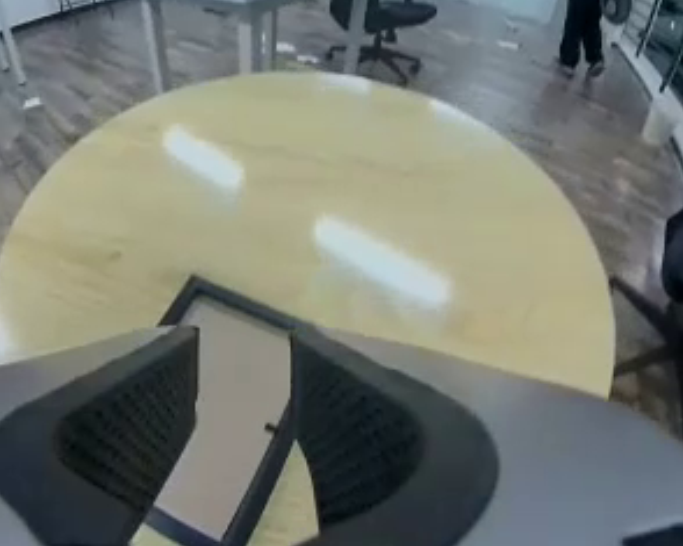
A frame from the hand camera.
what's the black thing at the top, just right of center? An office chair
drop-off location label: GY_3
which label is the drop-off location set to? The drop-off location is labeled GY_3.
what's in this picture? A gripper's dark textured fingers are over a dark-edged flat panel on a round light wood table, with office chairs and a person's legs in the background.
At what distance from the camera does the table at x=440, y=191 appear? 39.3 centimeters
